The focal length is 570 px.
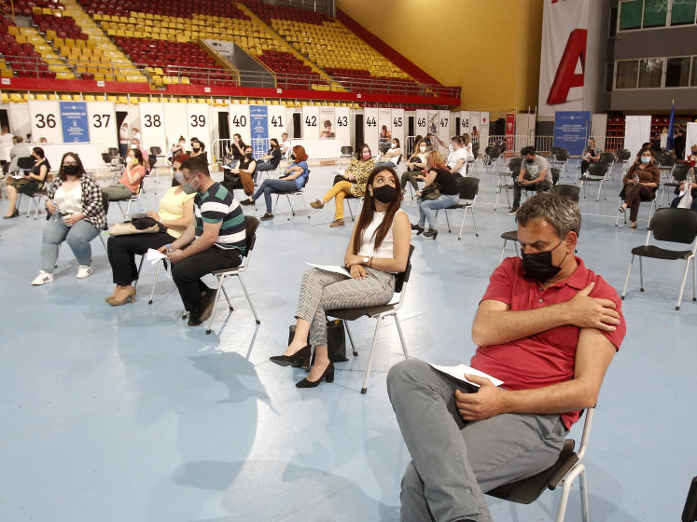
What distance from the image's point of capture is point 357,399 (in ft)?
11.8

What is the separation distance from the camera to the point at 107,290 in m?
5.97

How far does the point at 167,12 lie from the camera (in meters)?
26.0

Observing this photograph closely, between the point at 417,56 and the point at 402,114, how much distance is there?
8135mm

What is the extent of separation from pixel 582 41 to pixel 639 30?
2501mm

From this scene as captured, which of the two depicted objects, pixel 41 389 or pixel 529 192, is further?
pixel 529 192

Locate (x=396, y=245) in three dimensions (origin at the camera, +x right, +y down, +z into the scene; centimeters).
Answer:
(32, -10, 379)

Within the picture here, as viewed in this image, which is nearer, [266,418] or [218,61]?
[266,418]

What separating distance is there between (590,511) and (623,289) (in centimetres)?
365

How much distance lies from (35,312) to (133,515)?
345 cm

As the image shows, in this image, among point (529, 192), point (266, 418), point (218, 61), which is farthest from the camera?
point (218, 61)

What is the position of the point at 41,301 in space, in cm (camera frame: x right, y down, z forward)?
(-295, 39, 564)

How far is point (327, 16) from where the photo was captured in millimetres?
33255

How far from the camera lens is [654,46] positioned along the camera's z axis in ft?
79.4

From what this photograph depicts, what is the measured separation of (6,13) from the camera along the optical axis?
21.0 m

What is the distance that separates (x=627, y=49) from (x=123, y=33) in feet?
69.7

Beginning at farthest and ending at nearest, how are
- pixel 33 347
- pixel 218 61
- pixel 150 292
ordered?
pixel 218 61 → pixel 150 292 → pixel 33 347

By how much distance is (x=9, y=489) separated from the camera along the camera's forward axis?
272 cm

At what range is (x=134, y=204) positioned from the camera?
11286mm

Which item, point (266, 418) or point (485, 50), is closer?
point (266, 418)

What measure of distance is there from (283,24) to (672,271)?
27060 millimetres

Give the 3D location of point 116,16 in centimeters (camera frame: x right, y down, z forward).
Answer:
(-956, -1010, 2404)

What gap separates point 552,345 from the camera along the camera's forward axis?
2.10m
